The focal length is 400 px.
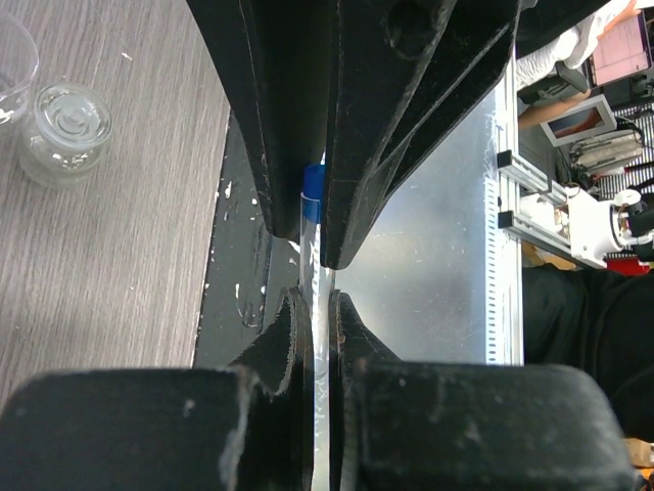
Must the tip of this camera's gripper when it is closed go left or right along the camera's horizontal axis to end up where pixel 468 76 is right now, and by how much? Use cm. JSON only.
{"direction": "right", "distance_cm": 4.3}

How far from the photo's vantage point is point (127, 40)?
0.335 metres

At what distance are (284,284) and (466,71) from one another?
329mm

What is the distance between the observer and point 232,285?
0.370 m

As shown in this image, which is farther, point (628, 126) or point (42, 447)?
point (628, 126)

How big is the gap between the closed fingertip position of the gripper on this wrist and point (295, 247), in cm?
26.7

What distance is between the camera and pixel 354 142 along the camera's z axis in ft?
0.285

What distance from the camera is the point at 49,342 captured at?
0.276 metres

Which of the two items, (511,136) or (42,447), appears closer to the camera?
(42,447)

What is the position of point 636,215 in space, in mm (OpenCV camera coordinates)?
(642, -67, 826)

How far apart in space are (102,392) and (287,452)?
37mm

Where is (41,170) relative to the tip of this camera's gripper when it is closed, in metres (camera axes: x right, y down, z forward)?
(-0.184, -0.069, 0.110)

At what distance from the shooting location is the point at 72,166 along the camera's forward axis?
0.251m

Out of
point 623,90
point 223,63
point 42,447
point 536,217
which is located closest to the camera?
point 42,447

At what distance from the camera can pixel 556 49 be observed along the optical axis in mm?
1472

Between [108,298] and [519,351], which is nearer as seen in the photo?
[108,298]

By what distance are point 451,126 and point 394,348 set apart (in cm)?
41.3

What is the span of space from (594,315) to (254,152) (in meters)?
1.027

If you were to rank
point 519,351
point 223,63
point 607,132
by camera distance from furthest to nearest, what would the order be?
1. point 607,132
2. point 519,351
3. point 223,63

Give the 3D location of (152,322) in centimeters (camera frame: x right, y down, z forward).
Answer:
(-14.1, 6.0, 32.2)

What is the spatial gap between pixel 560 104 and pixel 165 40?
2312 millimetres

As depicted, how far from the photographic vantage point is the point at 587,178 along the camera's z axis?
358.9 centimetres

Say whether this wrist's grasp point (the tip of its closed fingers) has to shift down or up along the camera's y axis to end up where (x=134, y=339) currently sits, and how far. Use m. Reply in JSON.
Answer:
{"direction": "down", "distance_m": 0.053}

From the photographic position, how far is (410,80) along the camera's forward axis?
0.071m

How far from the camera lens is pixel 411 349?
0.515m

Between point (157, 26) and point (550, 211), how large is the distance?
2.632 ft

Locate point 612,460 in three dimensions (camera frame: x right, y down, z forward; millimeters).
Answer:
(21, 16, 30)
